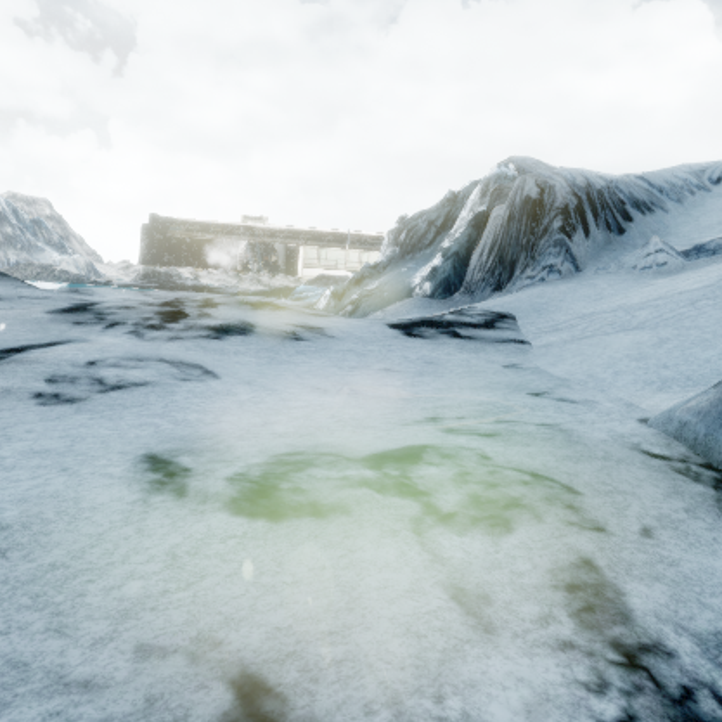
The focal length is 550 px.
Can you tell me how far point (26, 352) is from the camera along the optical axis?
147 inches

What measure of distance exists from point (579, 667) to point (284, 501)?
88 centimetres

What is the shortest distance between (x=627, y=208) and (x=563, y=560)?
11.0 metres

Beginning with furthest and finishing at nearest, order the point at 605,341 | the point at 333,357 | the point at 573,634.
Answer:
the point at 605,341, the point at 333,357, the point at 573,634

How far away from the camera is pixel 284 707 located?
0.96m

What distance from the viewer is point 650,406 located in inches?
140

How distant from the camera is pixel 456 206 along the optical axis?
52.1 feet

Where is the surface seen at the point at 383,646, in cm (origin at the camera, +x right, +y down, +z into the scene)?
(4, 56, 111)

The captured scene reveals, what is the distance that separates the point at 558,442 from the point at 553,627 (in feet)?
4.58

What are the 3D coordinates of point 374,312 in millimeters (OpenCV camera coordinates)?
(279, -1133, 12816)

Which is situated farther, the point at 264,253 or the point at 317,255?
the point at 264,253

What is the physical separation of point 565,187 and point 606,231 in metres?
1.10

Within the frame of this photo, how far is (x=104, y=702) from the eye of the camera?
95 cm

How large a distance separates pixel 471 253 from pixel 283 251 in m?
36.5

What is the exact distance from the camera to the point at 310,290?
820 inches

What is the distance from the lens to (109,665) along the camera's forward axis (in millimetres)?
1031

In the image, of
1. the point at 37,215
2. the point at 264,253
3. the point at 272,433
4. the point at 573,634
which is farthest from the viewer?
the point at 264,253

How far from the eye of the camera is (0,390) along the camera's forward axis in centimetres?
281

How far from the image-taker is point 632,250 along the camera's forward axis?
997cm

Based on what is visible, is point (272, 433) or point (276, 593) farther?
point (272, 433)

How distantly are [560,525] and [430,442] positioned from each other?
0.72 m

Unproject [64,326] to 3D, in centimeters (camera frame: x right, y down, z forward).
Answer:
(-300, -35, 537)

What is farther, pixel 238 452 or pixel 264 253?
pixel 264 253
